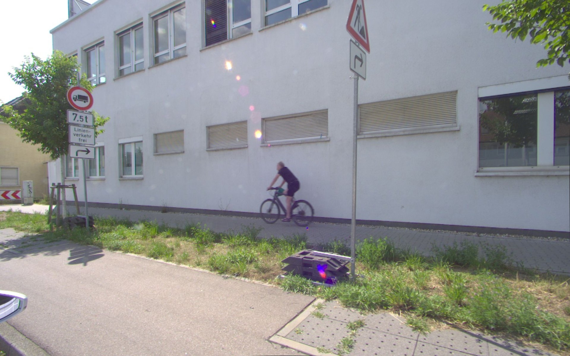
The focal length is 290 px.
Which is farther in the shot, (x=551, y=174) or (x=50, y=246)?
(x=50, y=246)

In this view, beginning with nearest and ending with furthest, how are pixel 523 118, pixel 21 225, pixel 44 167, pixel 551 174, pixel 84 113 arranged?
pixel 551 174 < pixel 84 113 < pixel 21 225 < pixel 523 118 < pixel 44 167

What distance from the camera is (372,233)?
273 inches

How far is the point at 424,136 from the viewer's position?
7.10 m

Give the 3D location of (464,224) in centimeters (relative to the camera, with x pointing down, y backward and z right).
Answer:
(91, -672, 413)

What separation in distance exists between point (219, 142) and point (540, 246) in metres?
9.37

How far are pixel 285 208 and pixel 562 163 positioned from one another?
245 inches

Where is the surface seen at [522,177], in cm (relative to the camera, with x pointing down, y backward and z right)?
(-12, -614, 501)

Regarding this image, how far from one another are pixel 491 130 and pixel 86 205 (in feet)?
65.1

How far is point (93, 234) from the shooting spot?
6961mm

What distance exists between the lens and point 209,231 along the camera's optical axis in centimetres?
731

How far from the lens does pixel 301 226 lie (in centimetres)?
805

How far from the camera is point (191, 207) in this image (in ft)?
37.8

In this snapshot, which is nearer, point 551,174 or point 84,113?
point 551,174

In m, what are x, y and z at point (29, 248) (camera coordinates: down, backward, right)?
(1.33, -6.21, -5.45)

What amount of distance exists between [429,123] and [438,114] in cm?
28

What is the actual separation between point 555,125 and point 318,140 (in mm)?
5249

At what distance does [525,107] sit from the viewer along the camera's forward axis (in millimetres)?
9679

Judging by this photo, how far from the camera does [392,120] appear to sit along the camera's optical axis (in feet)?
25.0

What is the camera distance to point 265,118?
9675mm

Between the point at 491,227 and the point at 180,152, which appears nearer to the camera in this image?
the point at 491,227

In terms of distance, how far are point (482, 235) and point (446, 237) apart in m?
0.89

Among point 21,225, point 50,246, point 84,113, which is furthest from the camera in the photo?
point 21,225
